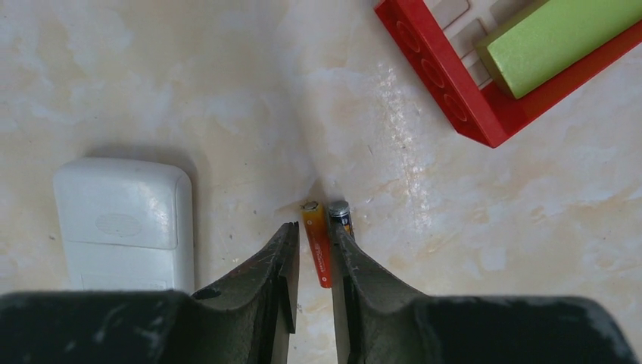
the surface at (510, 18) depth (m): 0.130
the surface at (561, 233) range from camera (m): 0.164
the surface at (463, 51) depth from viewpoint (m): 0.134
